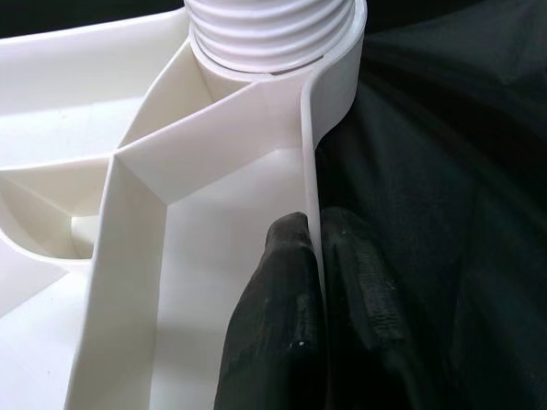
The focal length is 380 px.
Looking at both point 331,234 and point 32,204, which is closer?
point 331,234

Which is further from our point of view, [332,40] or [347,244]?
[332,40]

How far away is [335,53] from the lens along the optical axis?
11.6cm

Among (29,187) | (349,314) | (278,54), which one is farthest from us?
(29,187)

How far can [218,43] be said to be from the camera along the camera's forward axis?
11.6 cm

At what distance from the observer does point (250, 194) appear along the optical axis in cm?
15.2

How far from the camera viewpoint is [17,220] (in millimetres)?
142

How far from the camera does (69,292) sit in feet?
0.511

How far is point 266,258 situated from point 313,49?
0.240ft

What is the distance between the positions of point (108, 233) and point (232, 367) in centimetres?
7.8

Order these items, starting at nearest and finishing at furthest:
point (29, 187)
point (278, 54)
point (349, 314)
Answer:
point (349, 314) < point (278, 54) < point (29, 187)

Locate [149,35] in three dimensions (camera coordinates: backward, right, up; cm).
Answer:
(-16.2, -5.4, 7.4)

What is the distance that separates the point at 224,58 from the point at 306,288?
0.087 meters

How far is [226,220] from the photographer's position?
0.150 meters

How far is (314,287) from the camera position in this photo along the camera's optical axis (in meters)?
0.063

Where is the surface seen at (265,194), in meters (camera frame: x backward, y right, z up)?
(-0.149, -0.003, 0.004)

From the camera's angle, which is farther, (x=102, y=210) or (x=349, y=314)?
(x=102, y=210)

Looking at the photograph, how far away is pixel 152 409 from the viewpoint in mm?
120

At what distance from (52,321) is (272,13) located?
14.0 cm

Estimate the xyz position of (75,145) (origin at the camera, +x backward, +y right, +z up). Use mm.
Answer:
(-197, -103, 31)

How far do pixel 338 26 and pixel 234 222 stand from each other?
80 millimetres

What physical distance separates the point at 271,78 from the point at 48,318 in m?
0.128

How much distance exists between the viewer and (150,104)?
0.149m
